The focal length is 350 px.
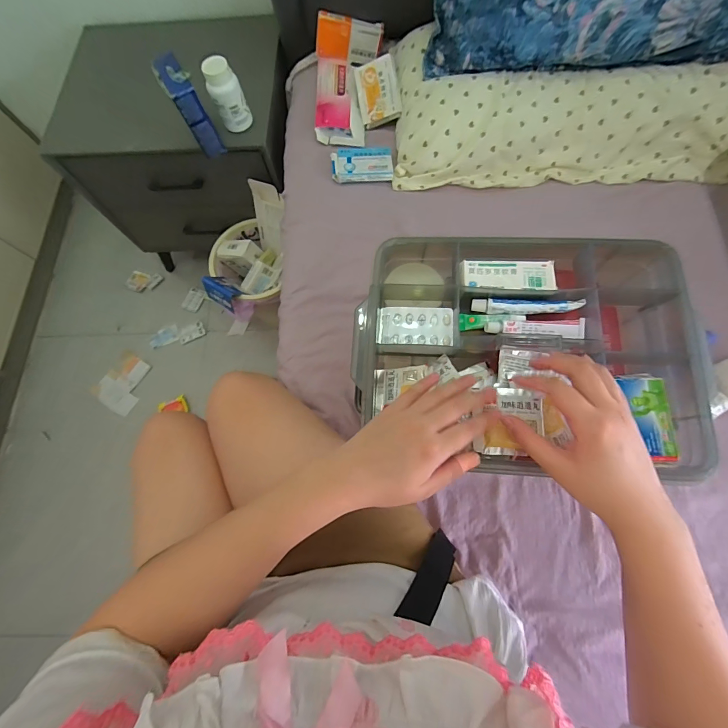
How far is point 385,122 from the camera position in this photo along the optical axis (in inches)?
27.24

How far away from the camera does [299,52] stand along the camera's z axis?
0.722 metres

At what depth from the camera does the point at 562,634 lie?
46.2cm

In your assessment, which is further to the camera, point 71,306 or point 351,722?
point 71,306

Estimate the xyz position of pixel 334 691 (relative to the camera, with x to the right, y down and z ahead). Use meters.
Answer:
(-0.018, 0.203, 0.218)

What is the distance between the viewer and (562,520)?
1.633 ft

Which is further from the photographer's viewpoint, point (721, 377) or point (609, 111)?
point (609, 111)

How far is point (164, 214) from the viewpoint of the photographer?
0.872 metres

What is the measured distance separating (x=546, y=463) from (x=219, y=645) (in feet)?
0.919

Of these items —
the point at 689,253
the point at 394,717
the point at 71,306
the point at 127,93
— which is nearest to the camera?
the point at 394,717

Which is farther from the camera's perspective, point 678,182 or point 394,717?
point 678,182

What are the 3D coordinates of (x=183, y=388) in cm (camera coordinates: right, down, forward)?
(-52.6, 7.1, 102.4)

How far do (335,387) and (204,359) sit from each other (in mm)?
641

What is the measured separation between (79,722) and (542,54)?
925 mm

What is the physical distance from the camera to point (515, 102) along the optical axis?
605mm

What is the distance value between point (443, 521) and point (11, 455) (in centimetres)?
112.1

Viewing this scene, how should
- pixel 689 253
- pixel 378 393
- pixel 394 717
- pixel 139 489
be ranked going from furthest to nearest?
pixel 689 253 → pixel 139 489 → pixel 378 393 → pixel 394 717

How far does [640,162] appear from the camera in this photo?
2.097 ft

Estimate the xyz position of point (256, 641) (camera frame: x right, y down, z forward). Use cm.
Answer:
(-7.3, 18.6, 23.6)

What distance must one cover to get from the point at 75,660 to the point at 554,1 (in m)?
0.927

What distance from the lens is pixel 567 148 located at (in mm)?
630

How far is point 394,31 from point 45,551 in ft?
4.776

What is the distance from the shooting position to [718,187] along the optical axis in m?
0.639
